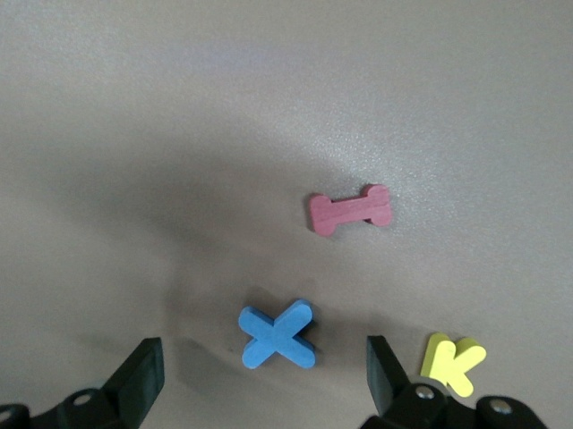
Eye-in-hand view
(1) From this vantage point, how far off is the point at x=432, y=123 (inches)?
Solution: 5.6 in or so.
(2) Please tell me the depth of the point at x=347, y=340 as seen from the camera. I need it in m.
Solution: Roughly 0.153 m.
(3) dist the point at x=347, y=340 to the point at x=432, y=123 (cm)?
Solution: About 10.0 cm apart.
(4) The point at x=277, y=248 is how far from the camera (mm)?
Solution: It's 148 mm away.
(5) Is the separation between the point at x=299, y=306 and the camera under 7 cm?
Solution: no
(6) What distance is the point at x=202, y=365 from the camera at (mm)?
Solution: I'd estimate 154 mm.
